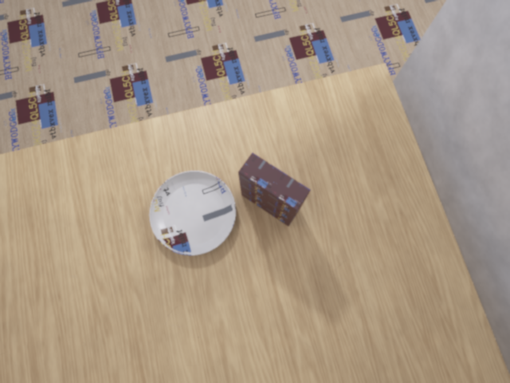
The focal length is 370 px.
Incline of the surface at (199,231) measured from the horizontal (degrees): 0 deg
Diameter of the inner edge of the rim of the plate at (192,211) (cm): 15.1 cm
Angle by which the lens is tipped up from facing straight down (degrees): 15 deg
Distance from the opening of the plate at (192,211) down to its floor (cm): 1.8 cm
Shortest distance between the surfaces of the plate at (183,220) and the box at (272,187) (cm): 1.6 cm
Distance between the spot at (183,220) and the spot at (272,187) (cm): 21.2 cm
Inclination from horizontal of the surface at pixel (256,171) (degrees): 0 deg
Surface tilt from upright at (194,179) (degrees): 54 deg
